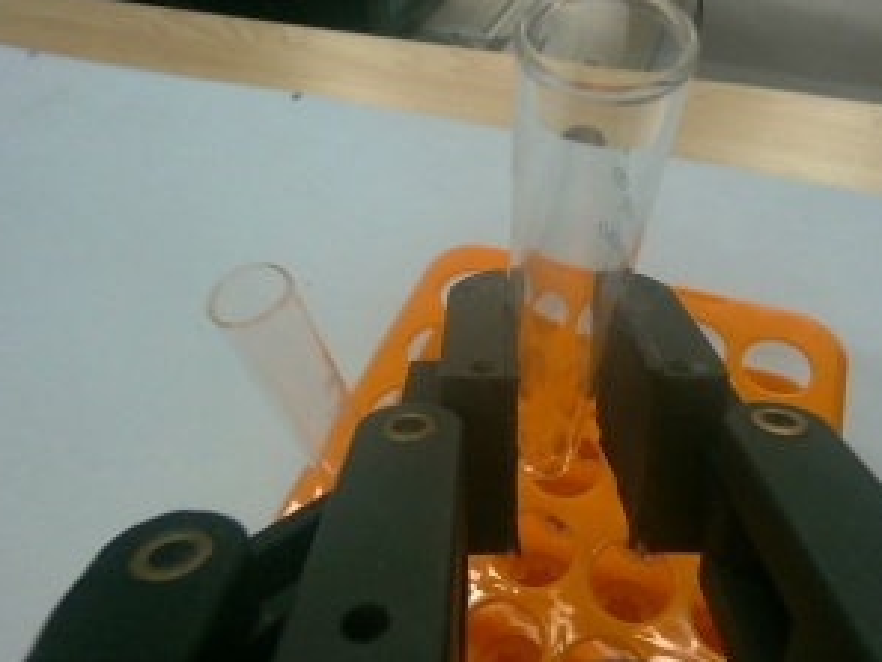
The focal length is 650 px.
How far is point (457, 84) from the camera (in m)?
0.392
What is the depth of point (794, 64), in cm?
153.0
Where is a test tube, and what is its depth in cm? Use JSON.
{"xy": [257, 311], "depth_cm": 11.2}
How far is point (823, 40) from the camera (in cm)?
158.8
